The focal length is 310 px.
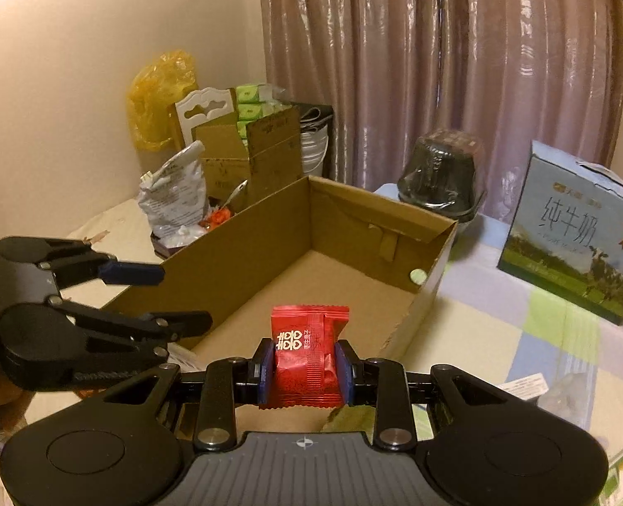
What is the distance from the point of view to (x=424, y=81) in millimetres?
1167

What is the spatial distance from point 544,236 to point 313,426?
406mm

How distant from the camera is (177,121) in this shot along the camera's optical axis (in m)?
1.137

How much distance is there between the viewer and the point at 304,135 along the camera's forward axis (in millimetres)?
1348

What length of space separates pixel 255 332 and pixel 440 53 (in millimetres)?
1324

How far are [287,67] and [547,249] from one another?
5.569ft

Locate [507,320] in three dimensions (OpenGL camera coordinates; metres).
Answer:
(0.274, -0.089, -0.362)

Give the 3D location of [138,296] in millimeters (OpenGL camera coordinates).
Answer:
(-162, -38, -257)

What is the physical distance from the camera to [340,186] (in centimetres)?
39.1

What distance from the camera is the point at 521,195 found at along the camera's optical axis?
0.364 m

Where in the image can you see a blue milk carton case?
[571,235]

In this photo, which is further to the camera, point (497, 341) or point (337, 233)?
point (337, 233)

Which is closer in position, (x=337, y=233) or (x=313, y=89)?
(x=337, y=233)

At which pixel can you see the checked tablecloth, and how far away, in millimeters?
[513,318], 363 millimeters

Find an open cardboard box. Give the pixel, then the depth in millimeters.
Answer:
(347, 218), 413 millimeters

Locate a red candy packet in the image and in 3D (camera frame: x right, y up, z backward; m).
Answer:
(309, 347), at (-0.001, -0.043, -0.139)

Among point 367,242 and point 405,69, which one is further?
point 405,69

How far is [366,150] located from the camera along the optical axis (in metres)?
1.532

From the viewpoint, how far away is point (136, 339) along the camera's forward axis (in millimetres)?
134

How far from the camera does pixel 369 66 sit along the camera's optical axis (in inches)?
50.00

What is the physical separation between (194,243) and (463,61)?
1324 mm
